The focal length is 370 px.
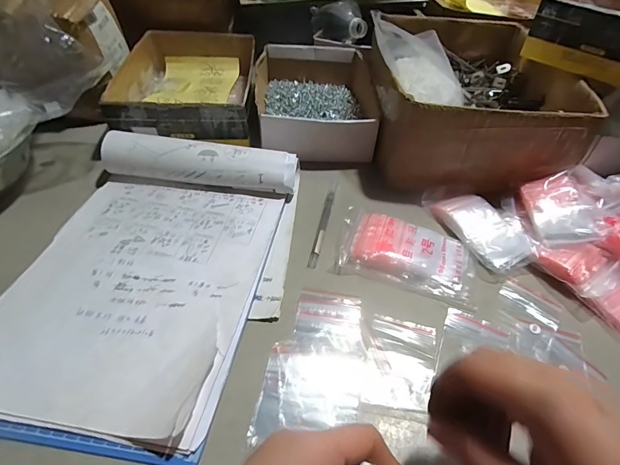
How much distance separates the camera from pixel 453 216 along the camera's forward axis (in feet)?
1.412

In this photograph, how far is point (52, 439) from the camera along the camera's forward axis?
27.8 centimetres

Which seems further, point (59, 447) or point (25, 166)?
point (25, 166)

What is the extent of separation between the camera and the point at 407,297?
14.37 inches

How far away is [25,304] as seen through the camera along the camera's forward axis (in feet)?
1.152

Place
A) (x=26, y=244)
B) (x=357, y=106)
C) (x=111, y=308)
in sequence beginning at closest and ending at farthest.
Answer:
(x=111, y=308) < (x=26, y=244) < (x=357, y=106)

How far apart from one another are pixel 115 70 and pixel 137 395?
0.449 m

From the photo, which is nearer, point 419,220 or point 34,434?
point 34,434

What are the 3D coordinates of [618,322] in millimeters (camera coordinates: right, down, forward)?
(305, 88, 343)

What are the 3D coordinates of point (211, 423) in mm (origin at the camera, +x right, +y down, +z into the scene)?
(-73, 142, 282)

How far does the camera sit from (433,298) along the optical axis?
14.27 inches

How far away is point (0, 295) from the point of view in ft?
1.175

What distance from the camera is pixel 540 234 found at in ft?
1.314

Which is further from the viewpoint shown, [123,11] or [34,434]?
[123,11]

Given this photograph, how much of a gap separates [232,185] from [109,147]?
147 millimetres

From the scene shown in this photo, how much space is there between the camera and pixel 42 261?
0.386 m

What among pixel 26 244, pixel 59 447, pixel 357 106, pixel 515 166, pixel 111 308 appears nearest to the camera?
pixel 59 447

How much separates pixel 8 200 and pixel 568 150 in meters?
0.665

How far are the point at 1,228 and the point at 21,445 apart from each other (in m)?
0.252

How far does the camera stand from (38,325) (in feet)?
1.095

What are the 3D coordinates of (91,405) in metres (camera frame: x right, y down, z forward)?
(-0.161, 0.129, 0.288)

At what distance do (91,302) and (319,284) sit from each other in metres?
0.209

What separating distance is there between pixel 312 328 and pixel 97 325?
7.29 inches
